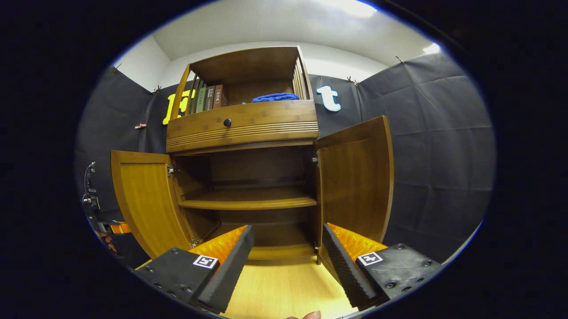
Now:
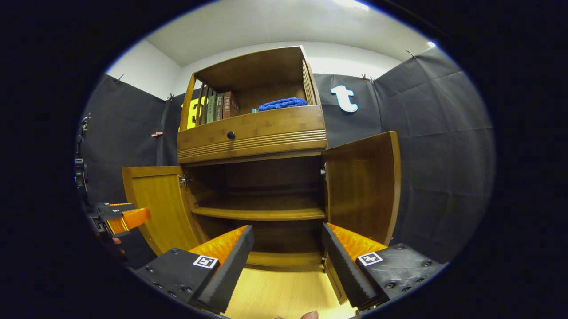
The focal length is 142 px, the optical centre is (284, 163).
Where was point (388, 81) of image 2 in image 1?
[372, 84]
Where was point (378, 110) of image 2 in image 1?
[359, 110]
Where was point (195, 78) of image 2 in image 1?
[190, 69]
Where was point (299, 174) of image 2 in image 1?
[285, 168]
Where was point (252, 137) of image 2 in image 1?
[248, 125]
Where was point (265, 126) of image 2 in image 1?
[260, 115]
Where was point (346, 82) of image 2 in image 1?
[332, 83]
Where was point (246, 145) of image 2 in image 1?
[242, 133]
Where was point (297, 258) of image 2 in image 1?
[288, 250]
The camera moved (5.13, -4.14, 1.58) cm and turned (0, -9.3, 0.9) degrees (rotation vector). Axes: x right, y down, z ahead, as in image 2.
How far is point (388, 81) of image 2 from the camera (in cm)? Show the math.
In image 1: (372, 84)
Lens distortion: too large to triangulate
Estimated depth ≈ 76.3 cm
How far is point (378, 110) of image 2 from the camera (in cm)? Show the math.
In image 1: (359, 110)
Lens distortion: too large to triangulate
Estimated depth ≈ 97.1 cm
